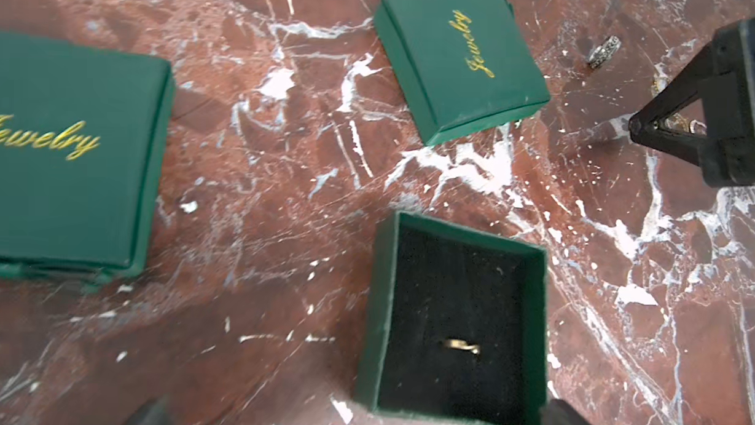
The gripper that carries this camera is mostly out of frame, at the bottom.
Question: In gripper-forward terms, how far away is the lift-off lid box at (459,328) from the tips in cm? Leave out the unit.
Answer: 8.9

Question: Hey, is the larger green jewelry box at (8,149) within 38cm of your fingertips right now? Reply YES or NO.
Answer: YES.

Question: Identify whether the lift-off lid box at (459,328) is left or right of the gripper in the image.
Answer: right

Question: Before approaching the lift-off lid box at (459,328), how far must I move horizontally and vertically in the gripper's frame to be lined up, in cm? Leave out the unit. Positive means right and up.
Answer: (4.8, -6.0)

